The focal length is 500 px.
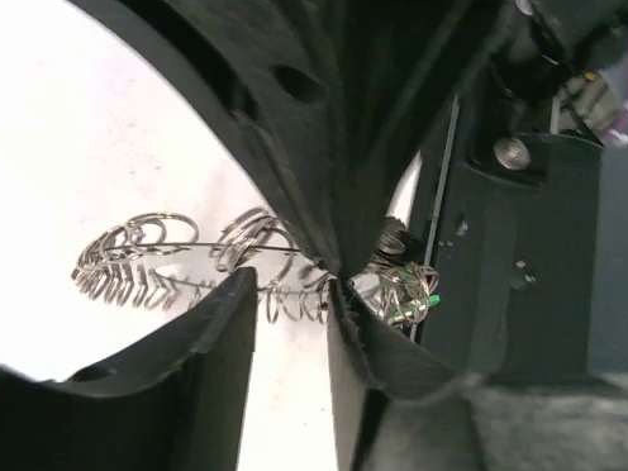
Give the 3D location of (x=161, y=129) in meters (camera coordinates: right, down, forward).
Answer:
(-0.115, -0.080, 0.371)

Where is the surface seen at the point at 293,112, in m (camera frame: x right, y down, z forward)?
(-0.004, -0.022, 0.088)

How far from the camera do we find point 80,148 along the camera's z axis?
1.166ft

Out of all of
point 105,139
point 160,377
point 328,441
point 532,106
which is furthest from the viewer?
point 532,106

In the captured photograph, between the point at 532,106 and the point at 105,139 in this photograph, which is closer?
the point at 105,139

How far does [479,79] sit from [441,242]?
0.155 metres

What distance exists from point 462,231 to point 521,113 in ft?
0.394

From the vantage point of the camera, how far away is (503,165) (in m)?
0.411

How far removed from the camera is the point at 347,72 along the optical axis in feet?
0.297

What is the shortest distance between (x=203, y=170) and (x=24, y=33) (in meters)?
0.176

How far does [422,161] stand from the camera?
16.06 inches

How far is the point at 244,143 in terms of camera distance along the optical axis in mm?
112

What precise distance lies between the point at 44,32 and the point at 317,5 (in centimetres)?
39.0

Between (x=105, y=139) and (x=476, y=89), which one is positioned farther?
(x=476, y=89)

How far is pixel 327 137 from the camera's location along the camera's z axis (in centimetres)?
9.2

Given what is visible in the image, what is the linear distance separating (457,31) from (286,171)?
0.047 m

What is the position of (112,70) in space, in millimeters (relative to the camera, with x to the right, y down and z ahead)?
(-156, -128, 377)

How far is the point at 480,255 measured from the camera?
15.42 inches

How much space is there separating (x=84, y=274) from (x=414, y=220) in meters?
0.243

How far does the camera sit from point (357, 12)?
0.285ft

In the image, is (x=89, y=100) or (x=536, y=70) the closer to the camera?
(x=89, y=100)

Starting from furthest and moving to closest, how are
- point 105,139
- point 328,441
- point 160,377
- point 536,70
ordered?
point 536,70 > point 105,139 > point 328,441 > point 160,377

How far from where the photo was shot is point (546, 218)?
0.411 meters
